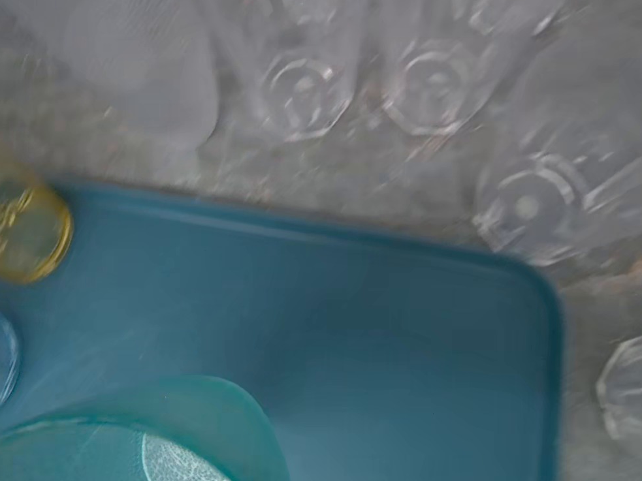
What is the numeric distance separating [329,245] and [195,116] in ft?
0.360

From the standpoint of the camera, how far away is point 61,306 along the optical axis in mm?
266

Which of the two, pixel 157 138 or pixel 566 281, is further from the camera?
pixel 157 138

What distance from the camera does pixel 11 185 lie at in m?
0.226

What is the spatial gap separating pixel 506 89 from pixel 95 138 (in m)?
0.279

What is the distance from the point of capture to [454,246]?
0.260 m

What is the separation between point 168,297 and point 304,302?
0.084 m

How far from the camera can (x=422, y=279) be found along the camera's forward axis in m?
0.261

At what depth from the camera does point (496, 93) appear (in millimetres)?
300

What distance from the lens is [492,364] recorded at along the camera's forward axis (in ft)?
0.802

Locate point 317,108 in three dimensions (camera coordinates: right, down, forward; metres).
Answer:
(-0.004, -0.081, 0.303)

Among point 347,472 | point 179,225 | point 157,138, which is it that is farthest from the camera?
point 157,138

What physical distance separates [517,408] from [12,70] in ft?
1.336

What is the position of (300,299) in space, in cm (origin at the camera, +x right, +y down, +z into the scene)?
(-1.3, 3.4, 26.0)

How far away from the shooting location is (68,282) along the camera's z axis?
0.270 metres

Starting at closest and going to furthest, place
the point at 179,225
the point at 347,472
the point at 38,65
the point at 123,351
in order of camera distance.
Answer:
the point at 347,472
the point at 123,351
the point at 179,225
the point at 38,65

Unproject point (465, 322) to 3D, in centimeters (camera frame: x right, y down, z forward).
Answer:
(8.1, 4.5, 25.2)

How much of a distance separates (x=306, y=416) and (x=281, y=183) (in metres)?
0.137

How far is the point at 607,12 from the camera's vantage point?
1.026 feet

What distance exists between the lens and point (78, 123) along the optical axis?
0.311 m

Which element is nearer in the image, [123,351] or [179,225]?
[123,351]

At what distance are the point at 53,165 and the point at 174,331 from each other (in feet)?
0.491

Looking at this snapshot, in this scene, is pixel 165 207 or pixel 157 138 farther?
pixel 157 138
